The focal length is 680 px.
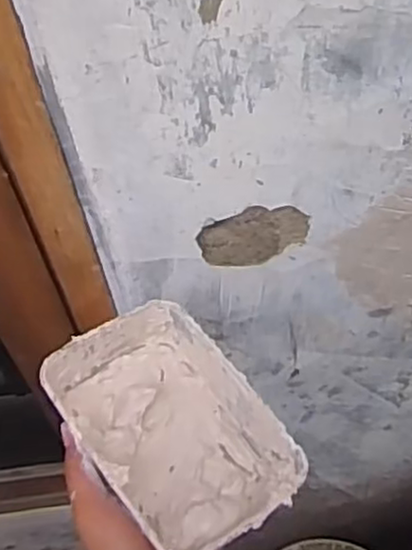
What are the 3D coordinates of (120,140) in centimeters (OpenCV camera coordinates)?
(-5.9, -9.3, 46.6)

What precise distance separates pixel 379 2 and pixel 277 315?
14.18 inches

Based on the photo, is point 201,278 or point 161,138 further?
point 201,278

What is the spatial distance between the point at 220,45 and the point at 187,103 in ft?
0.166

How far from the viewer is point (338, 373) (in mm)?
804

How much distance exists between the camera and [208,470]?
19.20 inches

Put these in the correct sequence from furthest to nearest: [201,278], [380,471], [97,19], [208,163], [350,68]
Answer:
[380,471] > [201,278] > [208,163] > [350,68] > [97,19]

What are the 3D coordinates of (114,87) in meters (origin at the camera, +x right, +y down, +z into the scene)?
(-0.059, -0.120, 0.427)

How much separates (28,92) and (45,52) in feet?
0.105

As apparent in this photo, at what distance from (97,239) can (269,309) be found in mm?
203

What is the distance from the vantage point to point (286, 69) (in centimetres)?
42.8

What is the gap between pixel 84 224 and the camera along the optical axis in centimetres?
53.3

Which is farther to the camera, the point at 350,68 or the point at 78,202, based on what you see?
the point at 78,202

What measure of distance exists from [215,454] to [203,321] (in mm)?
200

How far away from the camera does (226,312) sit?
26.33 inches

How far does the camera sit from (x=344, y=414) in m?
0.895

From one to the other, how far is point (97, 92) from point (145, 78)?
1.29 inches

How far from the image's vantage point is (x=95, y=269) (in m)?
0.583

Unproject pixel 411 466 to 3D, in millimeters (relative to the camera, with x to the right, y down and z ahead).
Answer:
(316, 289, 1074)

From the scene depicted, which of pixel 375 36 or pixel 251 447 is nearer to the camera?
pixel 375 36

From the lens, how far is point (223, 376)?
50.4 cm

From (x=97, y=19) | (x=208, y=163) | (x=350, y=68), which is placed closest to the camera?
(x=97, y=19)

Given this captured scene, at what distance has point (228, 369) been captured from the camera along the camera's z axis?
0.502 m
